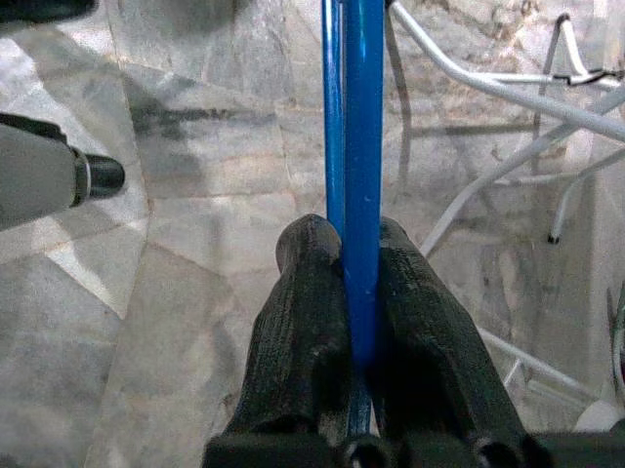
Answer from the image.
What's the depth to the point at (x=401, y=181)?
It's about 88.4 centimeters away.

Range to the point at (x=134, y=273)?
It's about 69.6 centimeters away.

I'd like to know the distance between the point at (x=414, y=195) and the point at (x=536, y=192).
Approximately 39.1 centimeters.

